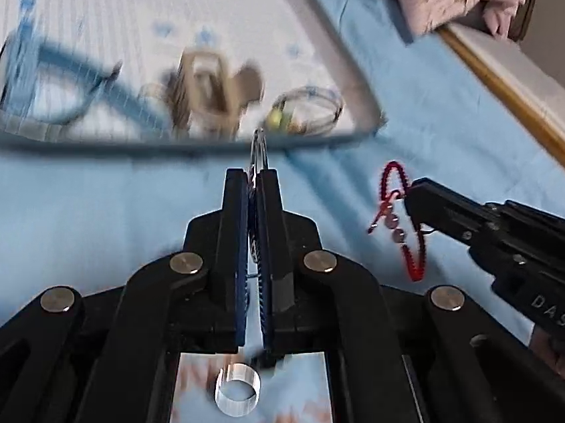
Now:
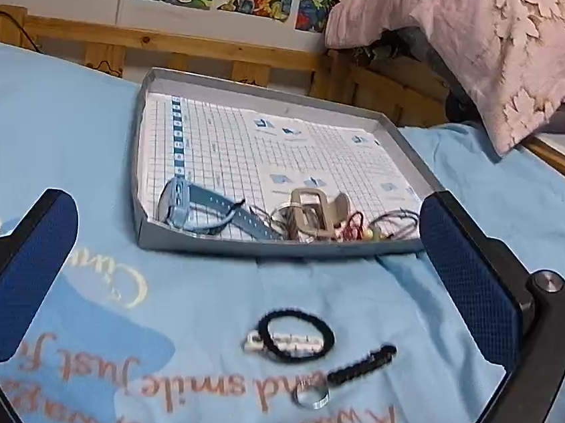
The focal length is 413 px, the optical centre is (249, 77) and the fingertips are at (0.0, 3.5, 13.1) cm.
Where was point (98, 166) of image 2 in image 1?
out of view
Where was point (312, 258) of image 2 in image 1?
[206, 152]
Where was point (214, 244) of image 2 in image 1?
[73, 142]
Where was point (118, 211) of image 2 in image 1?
out of view
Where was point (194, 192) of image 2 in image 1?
[44, 54]
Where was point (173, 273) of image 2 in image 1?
[18, 189]
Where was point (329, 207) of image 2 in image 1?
[233, 83]
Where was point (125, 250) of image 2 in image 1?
out of view
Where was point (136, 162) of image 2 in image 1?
out of view
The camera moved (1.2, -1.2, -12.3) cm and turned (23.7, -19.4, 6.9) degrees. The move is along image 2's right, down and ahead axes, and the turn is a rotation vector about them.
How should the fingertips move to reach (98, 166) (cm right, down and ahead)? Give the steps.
Same point in image 1: out of view, so can't triangulate
Estimated depth ≈ 34.7 cm
Right of the camera ≈ -13.5 cm
Down from the camera ≈ 7.9 cm
From the fingertips = (right, down, depth) - fingertips = (-13.5, 7.9, 34.7) - (0.0, 3.5, 13.1) = (-13.5, 4.4, 21.6) cm
If I closed now, would that point be between the fingertips? no
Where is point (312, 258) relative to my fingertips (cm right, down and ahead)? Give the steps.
Same point in image 1: (206, 152)
Lens distortion: too large to triangulate
Estimated depth ≈ 34.6 cm
Right of the camera ≈ 5.7 cm
Down from the camera ≈ 16.5 cm
From the fingertips = (right, down, depth) - fingertips = (5.7, 16.5, 34.6) - (0.0, 3.5, 13.1) = (5.7, 13.0, 21.5) cm
If I closed now, would that point be between the fingertips? no
